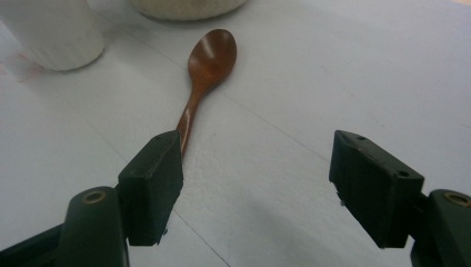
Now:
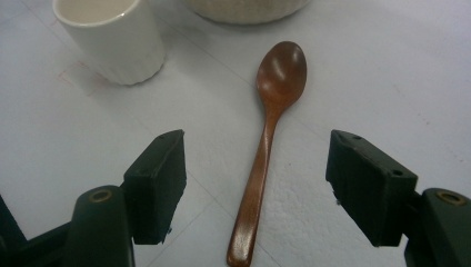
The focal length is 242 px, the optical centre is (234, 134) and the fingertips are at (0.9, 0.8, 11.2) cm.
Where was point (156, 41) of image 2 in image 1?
[90, 27]
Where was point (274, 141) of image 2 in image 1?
[200, 113]
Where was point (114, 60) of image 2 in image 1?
[43, 40]
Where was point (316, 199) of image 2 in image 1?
[238, 165]
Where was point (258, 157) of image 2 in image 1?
[179, 125]
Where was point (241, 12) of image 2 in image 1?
[177, 6]
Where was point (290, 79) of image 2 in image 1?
[219, 58]
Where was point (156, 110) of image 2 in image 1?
[88, 93]
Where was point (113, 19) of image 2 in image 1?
out of view
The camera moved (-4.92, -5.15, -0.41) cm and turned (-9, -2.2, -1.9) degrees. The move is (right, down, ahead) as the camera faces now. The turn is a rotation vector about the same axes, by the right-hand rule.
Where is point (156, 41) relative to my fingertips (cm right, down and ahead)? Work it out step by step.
Match in image 1: (90, 27)
Lens distortion: small
Corrected for the turn = (90, 27) rotated by (9, 2.2, 1.9) degrees = (95, -24)
Disparity in y = -24 - 41 = -65 px
Pixels from centre = -24 - 134 = -158 px
Depth = (focal length × move down - pixels from centre × move ahead) / disparity = (242 × (-5.15) - (-158) × (-0.41)) / (-65) = (-1246.3 - 64.78) / (-65) = -1311.08 / (-65) = 20.2 cm
Right of the camera = (x - centre x) × depth / focal length = (156 - 234) × 20.2 / 242 = -6.5 cm
Down from the camera = (y - centre y) × depth / focal length = (41 - 134) × 20.2 / 242 = -7.8 cm
From the fingertips = (right, down, depth) - fingertips = (-6.5, -7.8, 20.2) - (0.9, 0.8, 11.2) = (-7.4, -8.6, 9.0) cm
Would closing now pinch that exact spot? no
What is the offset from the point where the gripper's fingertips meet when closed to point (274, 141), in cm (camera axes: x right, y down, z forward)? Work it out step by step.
Match in image 1: (200, 113)
Lens distortion: small
Corrected for the turn = (200, 113) rotated by (9, 2.2, 1.9) degrees = (210, 73)
Disparity in y = 73 - 141 = -68 px
Pixels from centre = 73 - 134 = -61 px
Depth = (focal length × move down - pixels from centre × move ahead) / disparity = (242 × (-5.15) - (-61) × (-0.41)) / (-68) = (-1246.3 - 25.01) / (-68) = -1271.31 / (-68) = 18.7 cm
Right of the camera = (x - centre x) × depth / focal length = (274 - 234) × 18.7 / 242 = 3.1 cm
Down from the camera = (y - centre y) × depth / focal length = (141 - 134) × 18.7 / 242 = 0.5 cm
From the fingertips = (right, down, depth) - fingertips = (3.1, 0.5, 18.7) - (0.9, 0.8, 11.2) = (2.2, -0.3, 7.5) cm
Would closing now pinch that exact spot? no
